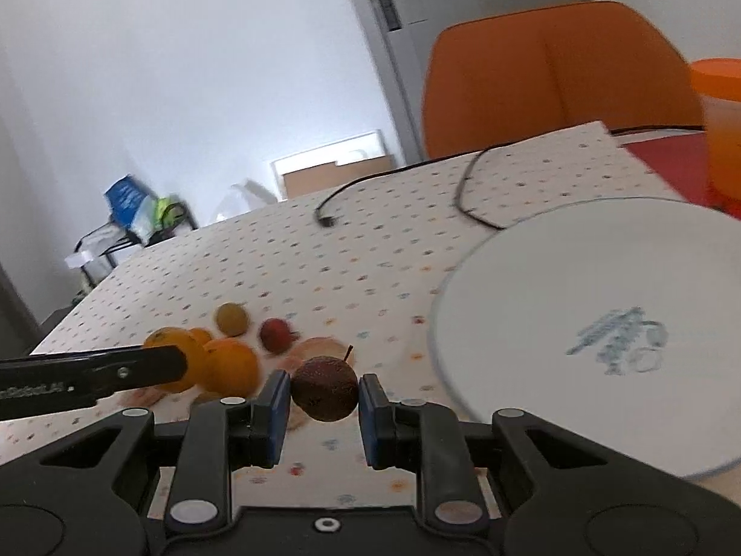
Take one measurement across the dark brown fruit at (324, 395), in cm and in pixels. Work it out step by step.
True span ≈ 1.9 cm
Endpoints: (324, 356), (324, 421)
Apparent span = 421 − 356 = 65 px
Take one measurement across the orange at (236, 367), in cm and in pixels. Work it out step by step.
True span ≈ 3.2 cm
Endpoints: (206, 366), (260, 369)
Apparent span = √((260 − 206)² + (369 − 366)²) = 54 px
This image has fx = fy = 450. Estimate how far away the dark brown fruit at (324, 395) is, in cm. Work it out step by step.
Depth = focal length × true span / apparent span = 450 × 1.9 / 65 = 13.2 cm
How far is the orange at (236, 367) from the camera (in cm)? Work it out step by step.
Depth = focal length × true span / apparent span = 450 × 3.2 / 54 = 26.7 cm
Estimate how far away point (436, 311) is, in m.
0.217
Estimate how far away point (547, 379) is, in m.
0.195
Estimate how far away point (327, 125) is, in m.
1.668
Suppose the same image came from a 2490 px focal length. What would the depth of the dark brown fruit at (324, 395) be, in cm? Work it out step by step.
Depth = focal length × true span / apparent span = 2490 × 1.9 / 65 = 72.8 cm
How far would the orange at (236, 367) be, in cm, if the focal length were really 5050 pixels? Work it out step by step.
Depth = focal length × true span / apparent span = 5050 × 3.2 / 54 = 299.3 cm
